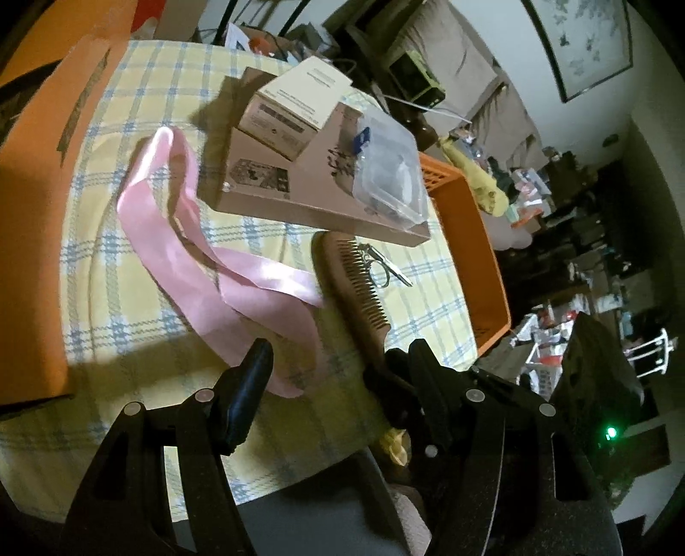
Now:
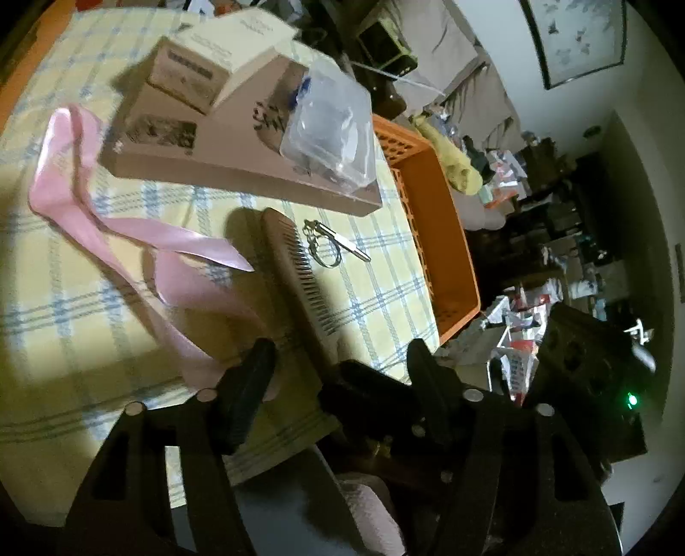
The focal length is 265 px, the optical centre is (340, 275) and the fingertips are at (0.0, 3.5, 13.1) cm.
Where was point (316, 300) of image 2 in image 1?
[379, 319]
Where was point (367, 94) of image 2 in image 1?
[412, 138]
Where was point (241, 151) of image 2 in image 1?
[325, 195]
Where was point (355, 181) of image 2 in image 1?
[413, 220]
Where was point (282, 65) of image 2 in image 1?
[340, 111]
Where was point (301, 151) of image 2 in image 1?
[371, 195]
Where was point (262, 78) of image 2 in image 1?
[328, 125]
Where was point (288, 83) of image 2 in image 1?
[347, 128]
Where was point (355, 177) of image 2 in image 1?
[413, 216]
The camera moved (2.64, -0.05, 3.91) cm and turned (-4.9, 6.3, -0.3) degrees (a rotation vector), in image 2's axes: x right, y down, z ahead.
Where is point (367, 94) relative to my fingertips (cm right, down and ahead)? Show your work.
Match in image 1: (412, 138)
Lens distortion: too large to triangulate
Depth by eye ~ 20.4 cm
Right of the camera ~ 2.5 cm
Down from the camera ~ -16.9 cm
Offset = (right, down, depth) - fingertips = (2.5, -16.9, 20.4) - (0.0, 3.5, 13.1) = (2.5, -20.4, 7.3) cm
Would closing now pinch that exact spot? no
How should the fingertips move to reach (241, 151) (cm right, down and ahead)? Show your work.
Match in image 1: (325, 195)
Lens distortion: too large to triangulate
Depth by eye ~ 12.7 cm
Right of the camera ~ -5.4 cm
Down from the camera ~ -6.9 cm
Offset = (right, down, depth) - fingertips = (-5.4, -6.9, 12.7) - (0.0, 3.5, 13.1) = (-5.4, -10.4, -0.4) cm
Would closing now pinch that exact spot? no
